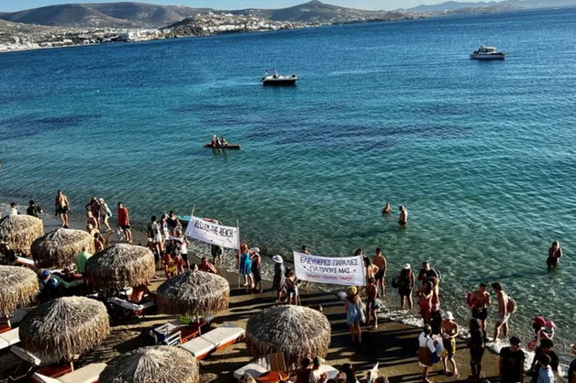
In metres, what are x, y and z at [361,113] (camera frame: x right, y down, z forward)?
(7.07, -7.50, 47.71)

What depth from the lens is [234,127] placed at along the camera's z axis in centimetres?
4492

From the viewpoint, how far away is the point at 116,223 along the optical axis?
935 inches

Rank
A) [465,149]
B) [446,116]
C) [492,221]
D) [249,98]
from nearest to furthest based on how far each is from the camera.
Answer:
[492,221]
[465,149]
[446,116]
[249,98]

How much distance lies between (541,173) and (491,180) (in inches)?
125

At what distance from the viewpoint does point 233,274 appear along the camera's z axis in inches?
685

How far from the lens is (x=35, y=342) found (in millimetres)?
10903

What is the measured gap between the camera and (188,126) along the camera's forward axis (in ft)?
152

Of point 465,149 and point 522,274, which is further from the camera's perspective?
point 465,149

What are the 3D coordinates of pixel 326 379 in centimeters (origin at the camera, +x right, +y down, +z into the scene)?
(77, 374, 981)

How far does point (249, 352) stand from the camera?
10742mm

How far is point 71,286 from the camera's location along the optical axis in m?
15.5

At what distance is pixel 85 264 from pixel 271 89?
2241 inches

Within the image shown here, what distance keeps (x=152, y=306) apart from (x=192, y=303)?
276 cm

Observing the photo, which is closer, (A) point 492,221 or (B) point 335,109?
(A) point 492,221

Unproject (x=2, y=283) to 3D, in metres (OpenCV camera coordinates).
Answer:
(-7.43, 2.40, 12.95)

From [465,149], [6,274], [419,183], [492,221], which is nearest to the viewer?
[6,274]

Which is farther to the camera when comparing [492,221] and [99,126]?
[99,126]

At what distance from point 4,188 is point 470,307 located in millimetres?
29161

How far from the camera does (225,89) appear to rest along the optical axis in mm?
72073

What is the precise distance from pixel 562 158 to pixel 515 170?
163 inches

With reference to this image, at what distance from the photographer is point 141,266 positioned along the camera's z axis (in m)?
14.3

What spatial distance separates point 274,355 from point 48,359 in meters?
5.17
